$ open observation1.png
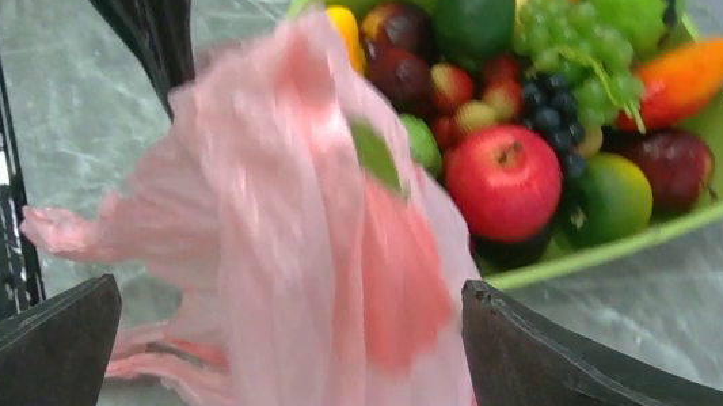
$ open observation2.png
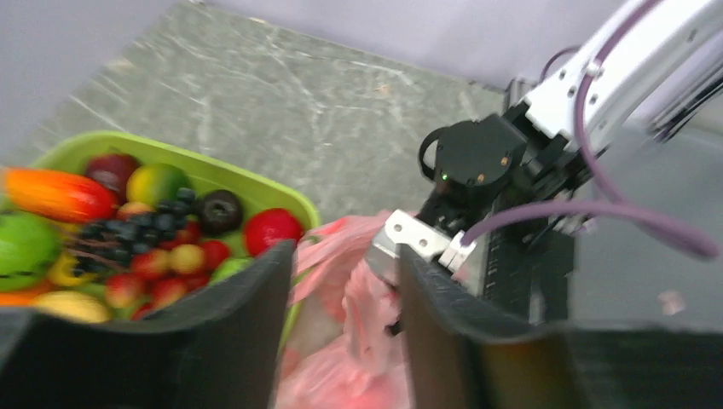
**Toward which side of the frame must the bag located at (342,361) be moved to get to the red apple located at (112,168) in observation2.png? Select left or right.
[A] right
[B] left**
[B] left

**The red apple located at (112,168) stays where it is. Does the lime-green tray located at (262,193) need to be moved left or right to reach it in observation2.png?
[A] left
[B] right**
[A] left

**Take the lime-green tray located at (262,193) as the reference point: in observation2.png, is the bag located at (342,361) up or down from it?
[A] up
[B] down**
[B] down

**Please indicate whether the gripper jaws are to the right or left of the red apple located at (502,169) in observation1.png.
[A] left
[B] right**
[A] left

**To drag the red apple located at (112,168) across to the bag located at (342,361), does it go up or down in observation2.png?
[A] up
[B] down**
[B] down

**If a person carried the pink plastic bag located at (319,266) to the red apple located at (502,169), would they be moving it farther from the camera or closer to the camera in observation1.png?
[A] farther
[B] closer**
[A] farther

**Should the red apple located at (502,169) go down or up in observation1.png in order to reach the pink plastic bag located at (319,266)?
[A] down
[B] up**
[A] down

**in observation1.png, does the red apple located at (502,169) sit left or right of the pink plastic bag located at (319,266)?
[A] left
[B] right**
[B] right

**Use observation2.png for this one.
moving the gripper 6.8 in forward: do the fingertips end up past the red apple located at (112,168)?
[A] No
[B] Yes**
[A] No

